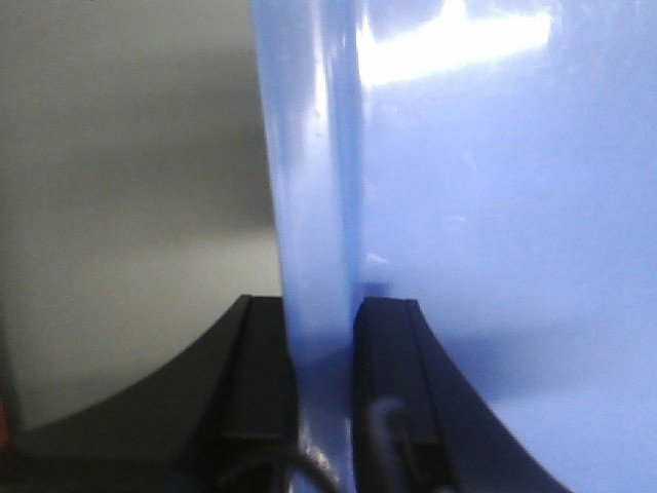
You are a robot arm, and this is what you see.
the spot at pixel <355, 35>/the spot at pixel <583, 384> farther from lens = spot at pixel <583, 384>
the spot at pixel <158, 386>/the spot at pixel <496, 86> farther from lens = spot at pixel <496, 86>
the spot at pixel <469, 152>/the spot at pixel <413, 455> farther from lens = spot at pixel <469, 152>
measured depth of the spot at pixel <450, 315> (cm) = 14.0
the spot at pixel <496, 86> ↔ the spot at pixel <413, 455> distance (cm) = 9.1
